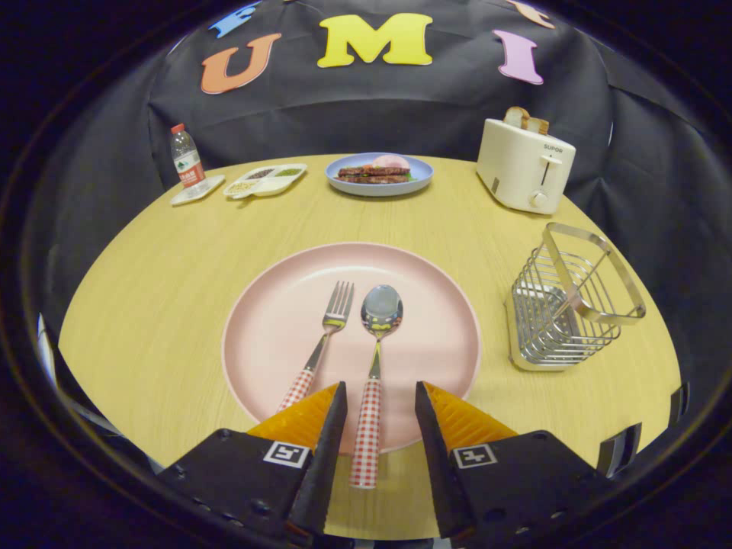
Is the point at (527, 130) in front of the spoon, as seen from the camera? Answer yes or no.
No.
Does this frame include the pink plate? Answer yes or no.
Yes.
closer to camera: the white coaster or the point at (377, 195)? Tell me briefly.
Looks like the point at (377, 195).
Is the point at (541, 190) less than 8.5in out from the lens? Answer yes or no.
No.
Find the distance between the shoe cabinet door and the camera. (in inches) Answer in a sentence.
I can't tell, because I don't see any shoe cabinet door.
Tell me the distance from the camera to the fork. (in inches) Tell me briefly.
Somewhere near 7.1in.
